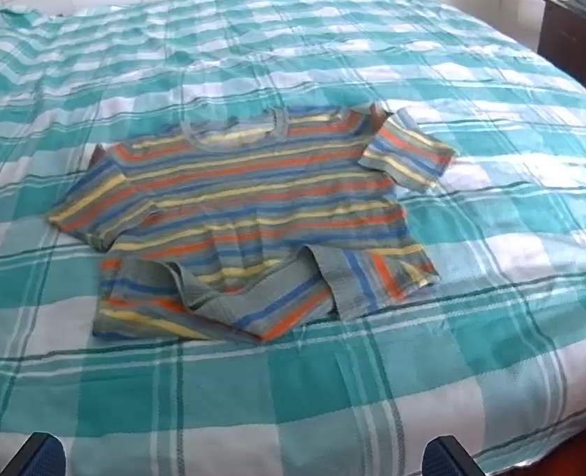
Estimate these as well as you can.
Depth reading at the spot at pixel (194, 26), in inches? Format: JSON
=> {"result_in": 46.1}
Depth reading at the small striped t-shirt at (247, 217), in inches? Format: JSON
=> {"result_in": 20.2}
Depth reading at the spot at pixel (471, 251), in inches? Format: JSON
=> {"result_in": 18.2}
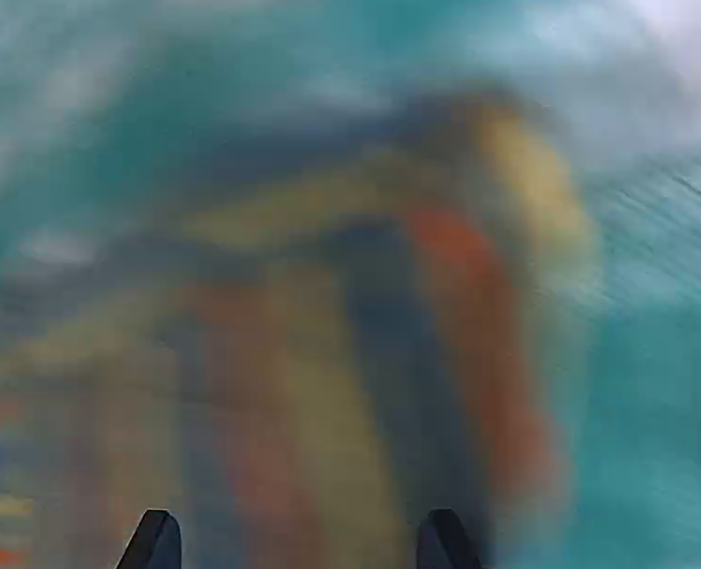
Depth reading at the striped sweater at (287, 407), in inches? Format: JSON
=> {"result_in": 6.4}
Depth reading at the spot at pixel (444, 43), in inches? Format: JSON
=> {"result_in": 7.0}
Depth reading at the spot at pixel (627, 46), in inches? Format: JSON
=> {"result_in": 5.6}
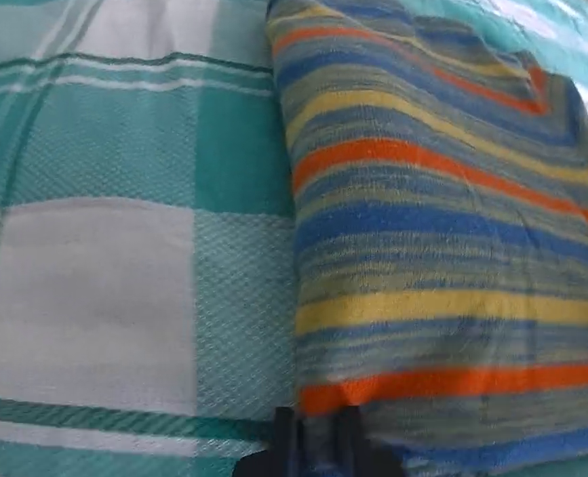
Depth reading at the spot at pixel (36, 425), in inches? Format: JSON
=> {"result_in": 4.0}
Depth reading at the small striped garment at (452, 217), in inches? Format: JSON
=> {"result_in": 5.5}
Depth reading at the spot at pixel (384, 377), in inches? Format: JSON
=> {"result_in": 4.5}
